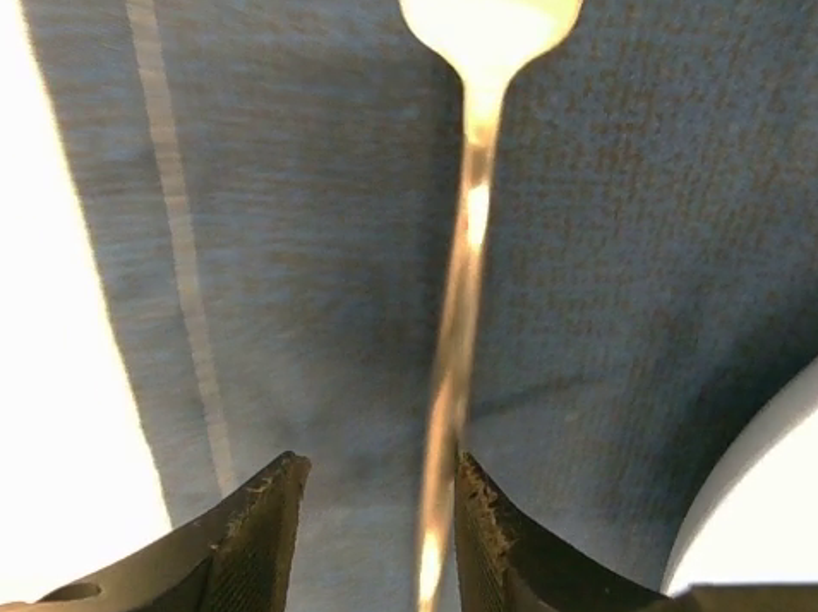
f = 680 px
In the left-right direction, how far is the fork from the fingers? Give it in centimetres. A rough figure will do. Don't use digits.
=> Right two centimetres
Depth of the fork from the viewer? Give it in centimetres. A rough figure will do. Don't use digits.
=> Ten centimetres
